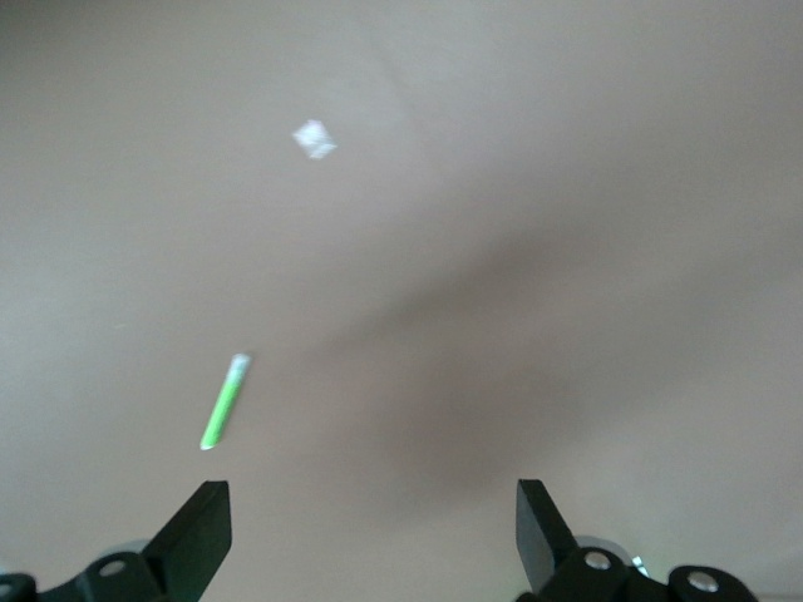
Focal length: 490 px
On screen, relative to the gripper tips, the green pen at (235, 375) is higher.
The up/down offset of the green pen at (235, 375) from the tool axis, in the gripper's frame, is 2.0 in down.
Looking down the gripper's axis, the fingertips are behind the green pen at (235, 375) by 15.2 in.
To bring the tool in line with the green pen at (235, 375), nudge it left.
